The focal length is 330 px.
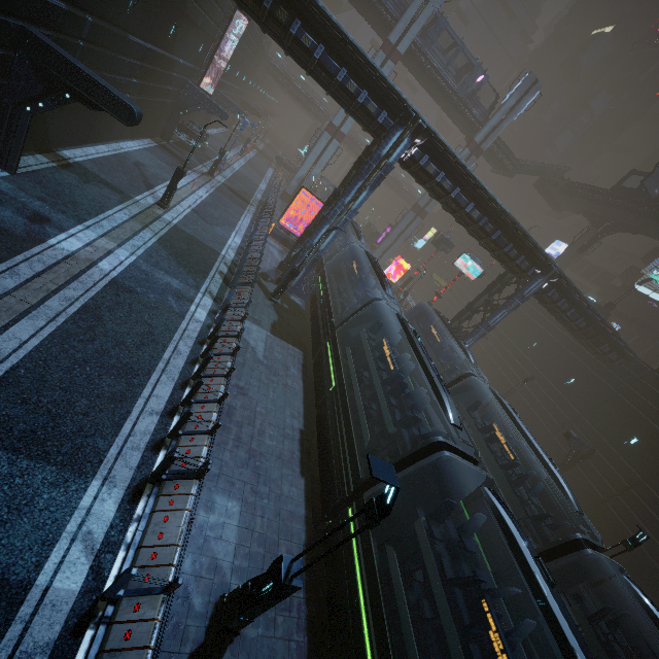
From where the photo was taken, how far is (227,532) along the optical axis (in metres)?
8.33

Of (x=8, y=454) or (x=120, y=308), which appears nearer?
(x=8, y=454)

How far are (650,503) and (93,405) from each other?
32248 mm

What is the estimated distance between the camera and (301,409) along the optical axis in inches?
544

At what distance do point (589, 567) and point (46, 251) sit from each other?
68.7 feet

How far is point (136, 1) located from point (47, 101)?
7636mm

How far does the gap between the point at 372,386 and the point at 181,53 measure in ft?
84.3

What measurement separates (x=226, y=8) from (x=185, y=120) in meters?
8.73

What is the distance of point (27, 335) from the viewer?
8.62 meters

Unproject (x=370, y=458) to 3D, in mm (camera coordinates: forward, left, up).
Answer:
(4633, -572, -1817)

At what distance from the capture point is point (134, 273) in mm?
13102

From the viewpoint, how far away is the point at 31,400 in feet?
25.0

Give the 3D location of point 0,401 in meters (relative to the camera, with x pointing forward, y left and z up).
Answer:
(7.22, 7.21, -1.57)

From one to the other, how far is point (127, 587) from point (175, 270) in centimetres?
1214

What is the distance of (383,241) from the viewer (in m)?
44.4

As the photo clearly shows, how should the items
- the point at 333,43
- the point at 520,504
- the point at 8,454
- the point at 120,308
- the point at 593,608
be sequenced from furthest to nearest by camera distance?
1. the point at 593,608
2. the point at 333,43
3. the point at 520,504
4. the point at 120,308
5. the point at 8,454

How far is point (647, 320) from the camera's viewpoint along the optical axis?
37844 millimetres

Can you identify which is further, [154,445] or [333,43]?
[333,43]

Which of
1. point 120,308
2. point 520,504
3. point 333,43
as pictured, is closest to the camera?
point 120,308

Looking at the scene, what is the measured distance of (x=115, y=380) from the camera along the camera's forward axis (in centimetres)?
932

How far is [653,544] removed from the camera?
21.1 metres

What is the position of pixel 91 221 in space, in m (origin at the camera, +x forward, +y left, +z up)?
(13.64, 9.87, 4.45)
